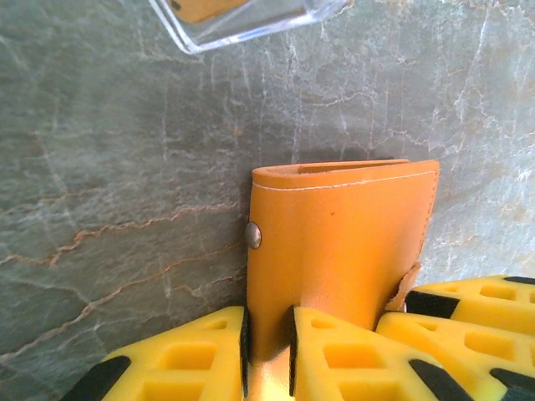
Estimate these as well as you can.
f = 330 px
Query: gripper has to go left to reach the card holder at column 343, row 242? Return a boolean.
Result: false
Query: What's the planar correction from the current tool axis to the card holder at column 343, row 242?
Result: 20 mm to the right and 23 mm up
